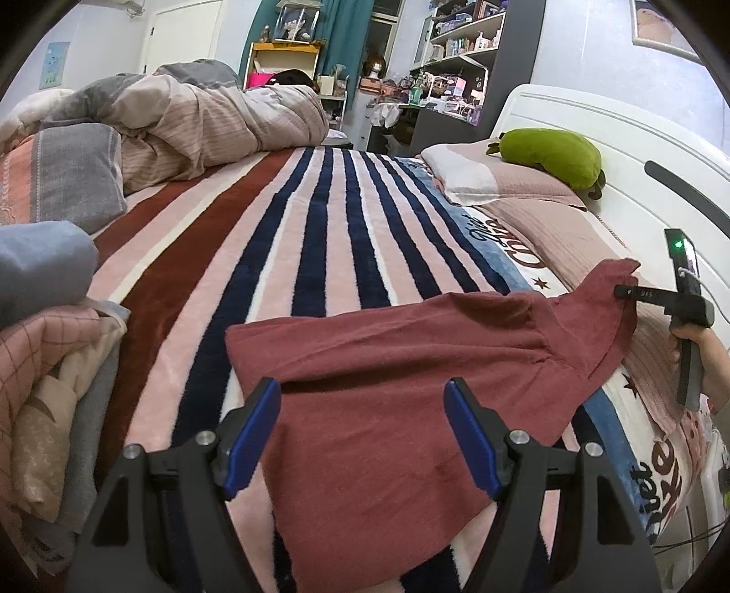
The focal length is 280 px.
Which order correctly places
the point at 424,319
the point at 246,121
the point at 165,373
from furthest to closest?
the point at 246,121
the point at 424,319
the point at 165,373

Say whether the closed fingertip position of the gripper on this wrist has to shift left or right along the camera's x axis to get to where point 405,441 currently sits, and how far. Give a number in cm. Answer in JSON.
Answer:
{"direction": "right", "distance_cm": 2.8}

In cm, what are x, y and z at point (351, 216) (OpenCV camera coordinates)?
(-1.8, -15.7, 46.8)

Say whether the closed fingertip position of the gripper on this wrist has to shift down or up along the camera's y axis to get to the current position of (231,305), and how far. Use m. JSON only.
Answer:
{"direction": "up", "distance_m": 0.037}

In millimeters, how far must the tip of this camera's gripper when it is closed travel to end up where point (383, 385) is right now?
65

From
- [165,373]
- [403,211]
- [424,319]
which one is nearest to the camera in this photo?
[165,373]

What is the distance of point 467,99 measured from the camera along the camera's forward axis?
150.5 cm

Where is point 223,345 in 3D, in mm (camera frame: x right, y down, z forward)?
(-110, 31, 203)

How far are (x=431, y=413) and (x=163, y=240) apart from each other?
373 mm

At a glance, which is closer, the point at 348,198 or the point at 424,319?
the point at 424,319

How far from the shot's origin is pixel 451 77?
1462 mm

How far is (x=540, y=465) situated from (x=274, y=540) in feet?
0.441

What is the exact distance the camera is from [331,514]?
0.376ft

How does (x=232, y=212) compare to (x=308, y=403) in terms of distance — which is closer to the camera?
(x=308, y=403)

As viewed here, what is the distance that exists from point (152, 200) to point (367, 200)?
43.9cm

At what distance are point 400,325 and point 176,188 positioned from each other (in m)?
0.528

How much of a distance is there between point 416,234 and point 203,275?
342 mm

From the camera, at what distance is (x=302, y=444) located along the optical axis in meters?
0.145

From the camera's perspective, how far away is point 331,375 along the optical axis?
7.21 inches

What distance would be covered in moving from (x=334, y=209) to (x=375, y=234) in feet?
0.364

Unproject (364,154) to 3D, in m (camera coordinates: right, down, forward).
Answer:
(0.011, -0.631, 1.037)

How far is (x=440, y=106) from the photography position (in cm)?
114.7

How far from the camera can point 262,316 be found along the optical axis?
23.8 centimetres

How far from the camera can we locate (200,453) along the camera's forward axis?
62 mm

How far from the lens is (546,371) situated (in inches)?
8.98

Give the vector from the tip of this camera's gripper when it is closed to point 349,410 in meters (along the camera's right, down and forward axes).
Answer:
(-0.007, 0.031, 0.039)

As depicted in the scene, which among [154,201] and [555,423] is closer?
[555,423]
